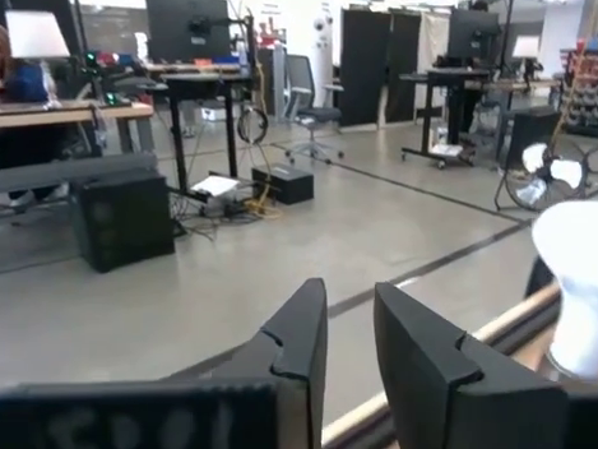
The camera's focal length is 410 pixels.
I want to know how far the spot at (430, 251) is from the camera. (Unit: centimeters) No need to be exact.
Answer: 243 centimeters
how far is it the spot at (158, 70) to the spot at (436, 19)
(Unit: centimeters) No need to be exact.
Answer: 308 centimeters
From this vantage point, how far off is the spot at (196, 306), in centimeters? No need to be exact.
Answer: 194 centimeters
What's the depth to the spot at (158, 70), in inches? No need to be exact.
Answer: 115 inches
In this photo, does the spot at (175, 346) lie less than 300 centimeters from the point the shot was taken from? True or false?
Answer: True
